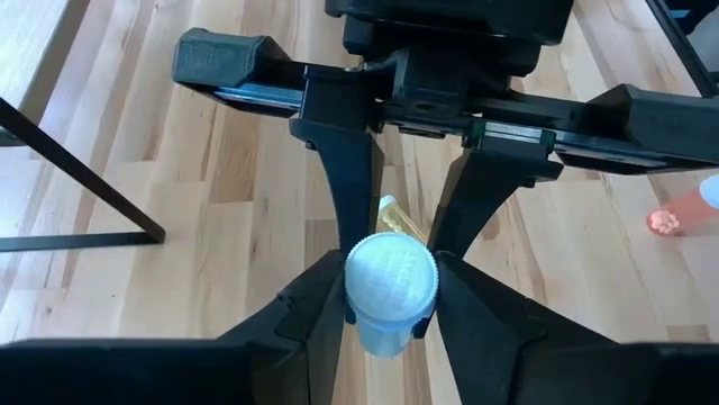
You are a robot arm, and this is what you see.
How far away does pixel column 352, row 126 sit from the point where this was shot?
roughly 4.6 inches
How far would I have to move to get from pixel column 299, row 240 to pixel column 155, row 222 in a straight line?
roughly 4.7 inches
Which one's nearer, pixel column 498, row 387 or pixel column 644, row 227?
pixel column 498, row 387
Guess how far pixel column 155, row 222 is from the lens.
roughly 11.5 inches
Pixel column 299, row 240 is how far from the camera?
roughly 11.4 inches
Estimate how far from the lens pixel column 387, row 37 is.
roughly 4.6 inches
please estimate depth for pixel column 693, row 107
roughly 4.4 inches
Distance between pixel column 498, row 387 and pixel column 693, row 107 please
roughly 4.3 inches
